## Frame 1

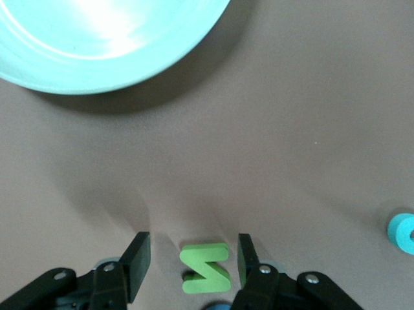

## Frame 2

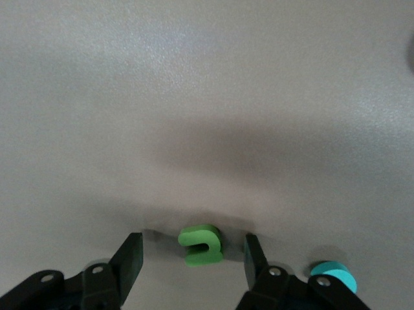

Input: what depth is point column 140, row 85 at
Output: From where the picture was taken, point column 140, row 85 is about 5.4 inches away.
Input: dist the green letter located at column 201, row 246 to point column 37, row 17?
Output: The vector from the green letter located at column 201, row 246 to point column 37, row 17 has a length of 6.2 inches.
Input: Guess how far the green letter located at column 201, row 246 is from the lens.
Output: The distance between the lens and the green letter located at column 201, row 246 is 6.2 inches.
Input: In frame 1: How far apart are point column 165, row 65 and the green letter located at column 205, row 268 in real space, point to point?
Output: From point column 165, row 65 to the green letter located at column 205, row 268 it is 5.0 inches.
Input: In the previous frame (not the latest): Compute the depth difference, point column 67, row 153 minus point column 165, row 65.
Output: Point column 67, row 153 is farther from the camera than point column 165, row 65 by 1.1 inches.
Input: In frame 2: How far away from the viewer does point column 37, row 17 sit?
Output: Seen from the camera, point column 37, row 17 lies at a depth of 5.2 inches.
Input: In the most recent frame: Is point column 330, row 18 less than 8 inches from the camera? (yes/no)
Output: yes
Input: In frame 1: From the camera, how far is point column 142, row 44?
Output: The depth of point column 142, row 44 is 6.3 inches.
